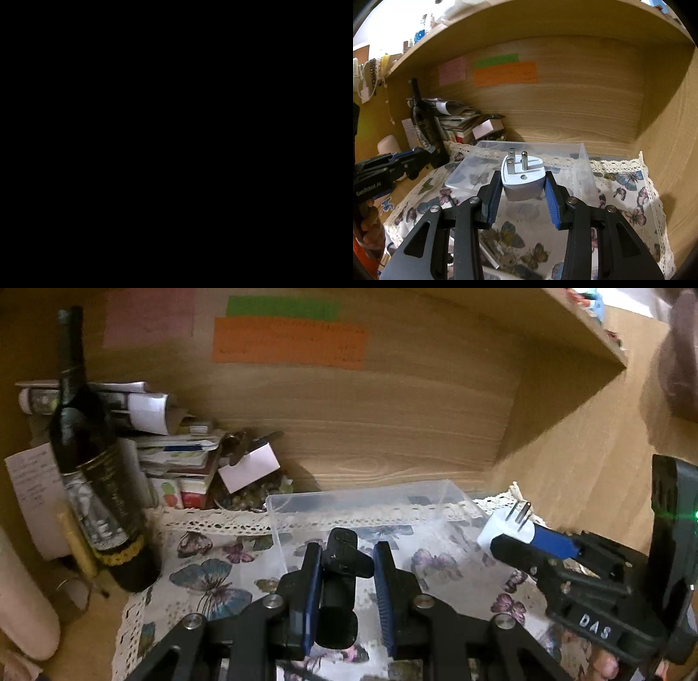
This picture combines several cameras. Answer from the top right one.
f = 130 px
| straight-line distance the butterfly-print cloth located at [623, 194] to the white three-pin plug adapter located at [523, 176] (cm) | 26 |
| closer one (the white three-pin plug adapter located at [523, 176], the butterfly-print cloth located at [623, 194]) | white three-pin plug adapter |
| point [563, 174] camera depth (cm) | 30 |
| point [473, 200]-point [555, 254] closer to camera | point [473, 200] |
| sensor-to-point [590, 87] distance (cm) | 29 |
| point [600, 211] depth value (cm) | 6 |
